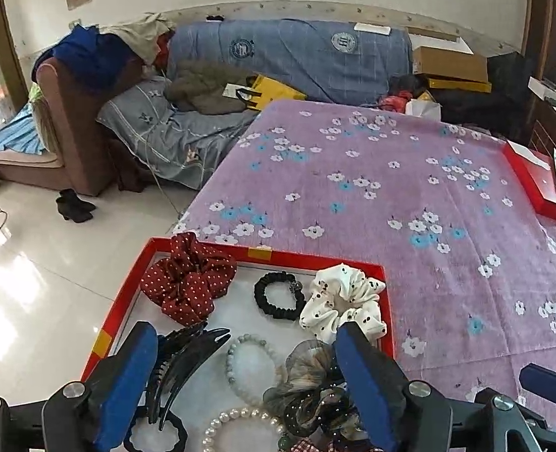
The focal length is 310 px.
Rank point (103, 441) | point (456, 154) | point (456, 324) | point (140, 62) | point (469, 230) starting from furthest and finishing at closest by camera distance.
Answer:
1. point (140, 62)
2. point (456, 154)
3. point (469, 230)
4. point (456, 324)
5. point (103, 441)

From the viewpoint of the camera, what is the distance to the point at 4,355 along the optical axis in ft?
3.007

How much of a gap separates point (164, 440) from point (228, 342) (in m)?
0.110

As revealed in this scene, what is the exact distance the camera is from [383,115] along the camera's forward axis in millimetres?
660

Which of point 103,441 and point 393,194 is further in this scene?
point 393,194

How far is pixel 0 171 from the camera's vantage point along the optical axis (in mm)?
1872

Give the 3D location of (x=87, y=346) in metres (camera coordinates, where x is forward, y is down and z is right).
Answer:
(1.012, 0.480, -0.761)

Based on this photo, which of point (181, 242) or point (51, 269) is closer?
point (181, 242)

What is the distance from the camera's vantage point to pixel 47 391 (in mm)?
839

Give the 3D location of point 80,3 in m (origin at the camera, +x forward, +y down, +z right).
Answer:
(1.717, -1.936, -1.583)

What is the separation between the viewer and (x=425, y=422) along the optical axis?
0.202ft

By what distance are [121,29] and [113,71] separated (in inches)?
11.41

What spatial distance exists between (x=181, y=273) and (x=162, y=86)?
1714mm

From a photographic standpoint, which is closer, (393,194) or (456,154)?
(393,194)

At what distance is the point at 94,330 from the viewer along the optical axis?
3.504 feet

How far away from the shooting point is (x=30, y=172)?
1.726m

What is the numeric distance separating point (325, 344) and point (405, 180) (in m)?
0.350

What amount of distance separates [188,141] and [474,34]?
175.1cm

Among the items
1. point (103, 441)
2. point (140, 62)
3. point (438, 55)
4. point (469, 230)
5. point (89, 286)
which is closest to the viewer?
point (103, 441)

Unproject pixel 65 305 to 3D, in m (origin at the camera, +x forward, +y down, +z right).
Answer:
(1.150, 0.358, -0.971)

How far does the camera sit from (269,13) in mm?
1599

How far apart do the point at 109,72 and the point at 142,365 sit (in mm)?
1812

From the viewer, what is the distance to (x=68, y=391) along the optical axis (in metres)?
0.064
